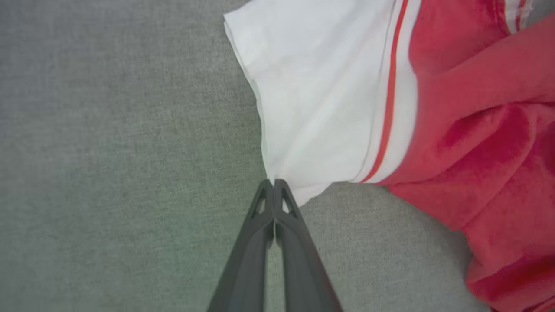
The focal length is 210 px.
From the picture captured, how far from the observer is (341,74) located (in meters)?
0.128

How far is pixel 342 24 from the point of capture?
0.129 metres

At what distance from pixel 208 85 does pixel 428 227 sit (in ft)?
0.565

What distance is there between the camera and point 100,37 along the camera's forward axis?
4.78 inches

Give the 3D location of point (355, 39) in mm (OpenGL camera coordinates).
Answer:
(48, 67, -129)

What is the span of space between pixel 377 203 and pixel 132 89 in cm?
16.4

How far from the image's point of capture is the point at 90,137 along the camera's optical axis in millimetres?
117

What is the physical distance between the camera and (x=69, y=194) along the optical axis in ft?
0.375

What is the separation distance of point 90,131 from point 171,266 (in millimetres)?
90

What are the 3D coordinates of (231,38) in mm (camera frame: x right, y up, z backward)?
(-26, 64, -122)

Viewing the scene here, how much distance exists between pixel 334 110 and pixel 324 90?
0.013 m

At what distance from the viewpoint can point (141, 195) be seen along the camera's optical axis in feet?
0.388

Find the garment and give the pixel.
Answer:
(455,108)

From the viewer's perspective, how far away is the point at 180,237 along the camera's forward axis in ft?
0.396

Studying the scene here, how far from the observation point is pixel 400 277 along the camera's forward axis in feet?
0.470
